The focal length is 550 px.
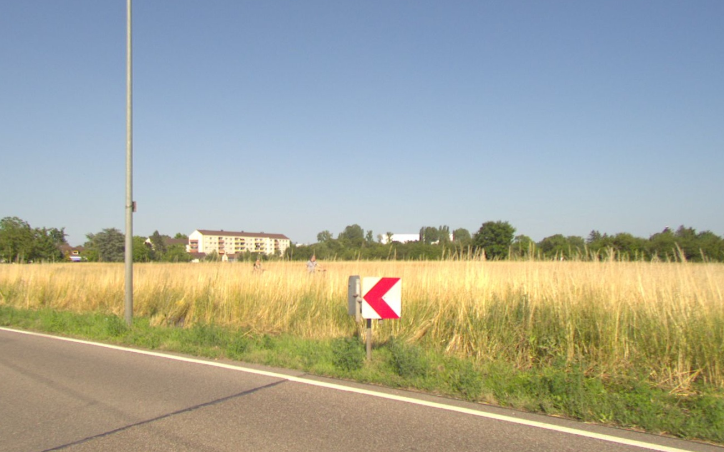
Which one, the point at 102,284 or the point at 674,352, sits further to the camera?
the point at 102,284

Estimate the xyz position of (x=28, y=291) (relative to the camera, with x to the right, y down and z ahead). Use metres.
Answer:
(-9.39, 1.76, 14.47)

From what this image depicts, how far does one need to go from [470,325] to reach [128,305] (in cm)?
817

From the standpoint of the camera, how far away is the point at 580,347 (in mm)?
6509

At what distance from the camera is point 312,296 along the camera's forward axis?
429 inches

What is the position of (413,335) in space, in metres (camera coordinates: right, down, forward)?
(0.70, 1.51, 7.88)

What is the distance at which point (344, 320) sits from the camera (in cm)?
908

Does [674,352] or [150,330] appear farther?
[150,330]

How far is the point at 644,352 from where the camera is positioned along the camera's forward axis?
6.32m

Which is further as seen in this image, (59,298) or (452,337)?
(59,298)

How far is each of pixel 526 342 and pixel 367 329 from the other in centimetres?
240

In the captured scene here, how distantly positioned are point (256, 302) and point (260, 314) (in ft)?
1.34

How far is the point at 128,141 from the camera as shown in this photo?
10.1 meters

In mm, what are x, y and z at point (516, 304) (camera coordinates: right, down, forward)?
(2061, 1051, 7811)

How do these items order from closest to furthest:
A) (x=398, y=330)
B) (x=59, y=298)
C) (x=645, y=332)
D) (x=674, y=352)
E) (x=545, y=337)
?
(x=674, y=352) < (x=645, y=332) < (x=545, y=337) < (x=398, y=330) < (x=59, y=298)

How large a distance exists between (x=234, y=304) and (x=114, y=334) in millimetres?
2208

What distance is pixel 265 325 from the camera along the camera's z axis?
30.7 ft

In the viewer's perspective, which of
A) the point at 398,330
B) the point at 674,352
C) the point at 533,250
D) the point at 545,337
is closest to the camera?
the point at 674,352

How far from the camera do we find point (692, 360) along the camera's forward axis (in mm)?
5953

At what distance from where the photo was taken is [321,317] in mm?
9395

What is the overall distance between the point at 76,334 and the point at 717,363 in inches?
371

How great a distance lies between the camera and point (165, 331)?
9.73m

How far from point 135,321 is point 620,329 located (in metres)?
8.24
